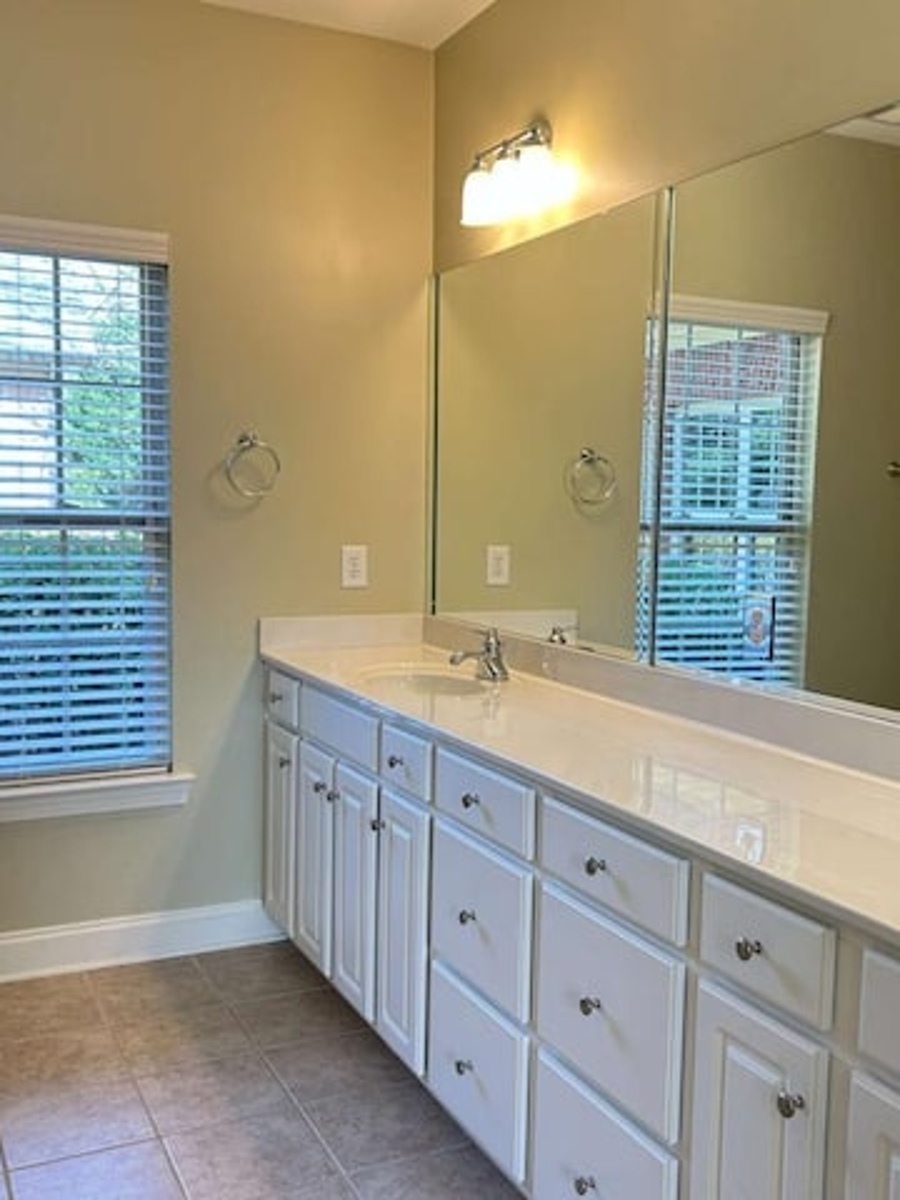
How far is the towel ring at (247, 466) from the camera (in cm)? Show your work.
Endpoints: (268, 442), (235, 494)
Real size ≈ 17.2 cm
Size in the image = √((268 - 235)² + (494 - 442)²) = 62 px
Focal length ≈ 1160 px
Depth = focal length × real size / size in the image = 1160 × 17.2 / 62 = 321.8 cm
